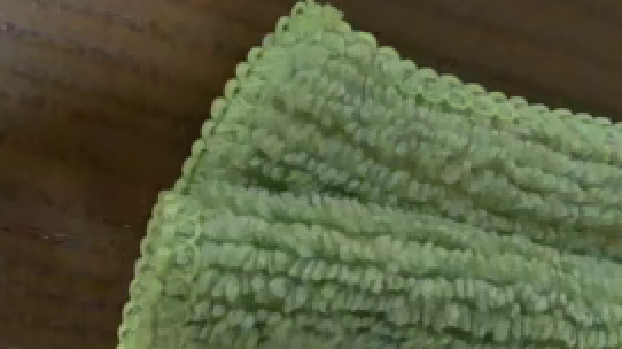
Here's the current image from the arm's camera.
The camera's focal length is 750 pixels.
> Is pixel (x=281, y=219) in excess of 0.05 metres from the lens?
Yep
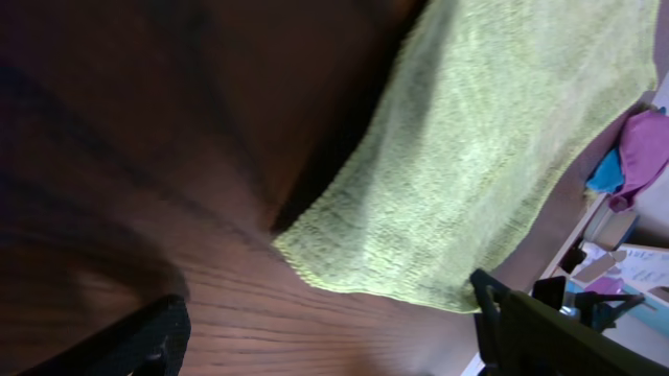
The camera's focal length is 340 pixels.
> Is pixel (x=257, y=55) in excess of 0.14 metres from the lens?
Nope
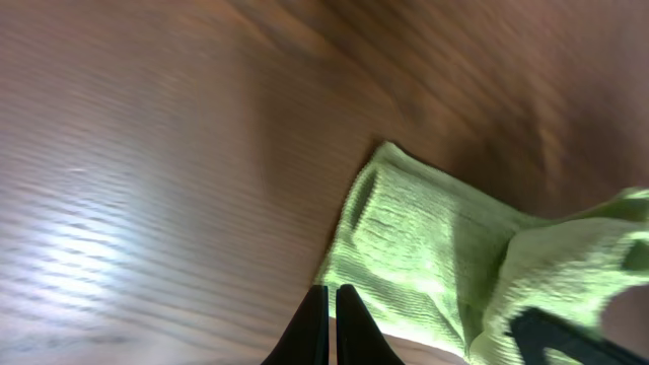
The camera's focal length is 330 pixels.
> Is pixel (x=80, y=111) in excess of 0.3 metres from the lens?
Nope
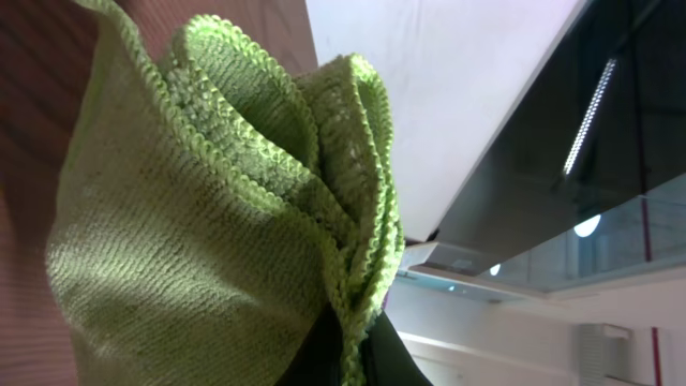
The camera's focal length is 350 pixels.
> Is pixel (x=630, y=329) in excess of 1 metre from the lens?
Yep
